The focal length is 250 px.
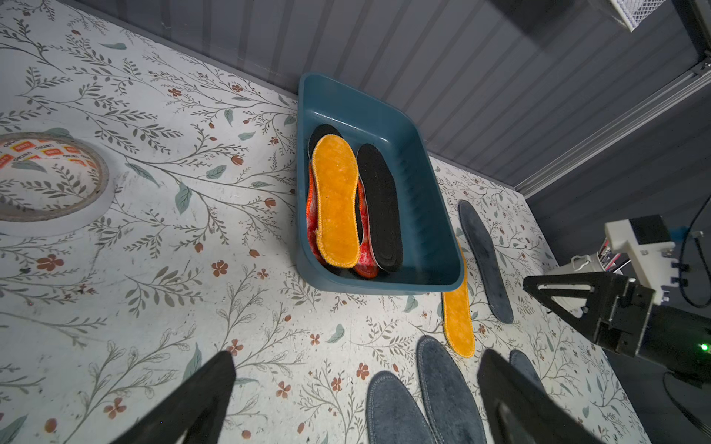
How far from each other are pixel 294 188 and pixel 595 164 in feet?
2.622

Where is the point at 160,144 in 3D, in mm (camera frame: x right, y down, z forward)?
(-238, -89, 304)

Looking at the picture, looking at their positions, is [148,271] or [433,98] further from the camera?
[433,98]

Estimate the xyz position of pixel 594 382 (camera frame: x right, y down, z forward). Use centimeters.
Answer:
(48.0, 30.3, 49.8)

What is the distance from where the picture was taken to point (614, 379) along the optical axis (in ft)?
1.766

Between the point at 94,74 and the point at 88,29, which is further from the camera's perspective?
the point at 88,29

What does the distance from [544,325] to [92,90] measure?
31.91 inches

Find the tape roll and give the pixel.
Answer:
(46, 148)

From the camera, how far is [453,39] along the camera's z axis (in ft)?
1.485

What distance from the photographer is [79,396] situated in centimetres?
18.3

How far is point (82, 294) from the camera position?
8.24 inches

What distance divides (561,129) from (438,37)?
0.437m

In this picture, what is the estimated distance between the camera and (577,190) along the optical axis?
69.1 cm

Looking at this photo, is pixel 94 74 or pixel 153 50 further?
pixel 153 50

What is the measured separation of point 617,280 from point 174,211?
463mm

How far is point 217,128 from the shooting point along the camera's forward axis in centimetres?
35.4

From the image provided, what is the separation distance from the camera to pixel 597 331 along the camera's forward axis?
0.244 m

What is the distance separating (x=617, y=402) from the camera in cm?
50.2
